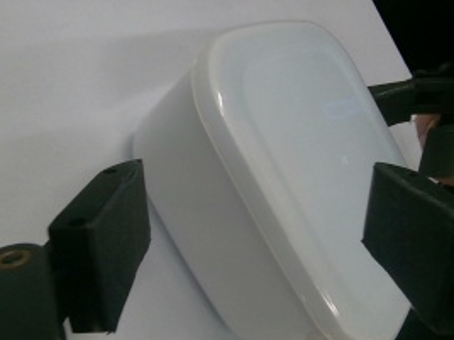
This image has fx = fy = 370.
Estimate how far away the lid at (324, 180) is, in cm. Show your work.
Actual size ≈ 12.4 cm
Edges: (243, 28), (401, 323)
Size in the image = √((401 - 243)² + (323 - 28)²) = 335 px
Depth = focal length × actual size / size in the image = 370 × 12.4 / 335 = 13.7 cm
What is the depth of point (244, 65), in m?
0.122
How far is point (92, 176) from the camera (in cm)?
14.5
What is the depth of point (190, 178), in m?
0.132
